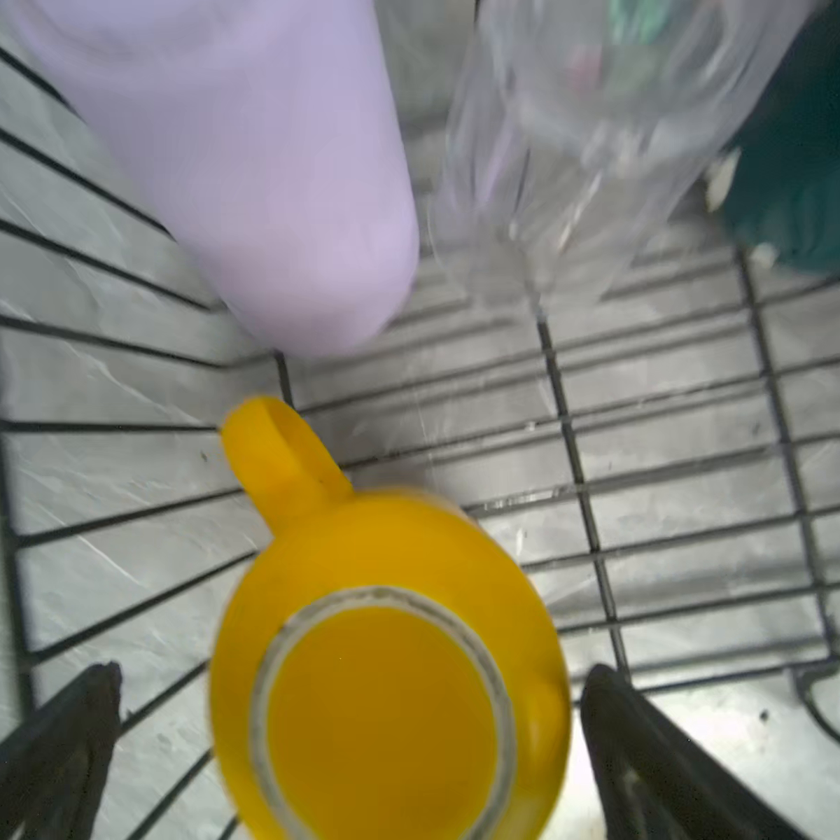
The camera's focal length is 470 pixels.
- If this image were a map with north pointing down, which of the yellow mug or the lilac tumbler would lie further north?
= the yellow mug
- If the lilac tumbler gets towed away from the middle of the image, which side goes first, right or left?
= left
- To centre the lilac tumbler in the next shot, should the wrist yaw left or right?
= left
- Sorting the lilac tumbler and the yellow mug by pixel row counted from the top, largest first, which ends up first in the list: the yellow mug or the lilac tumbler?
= the yellow mug
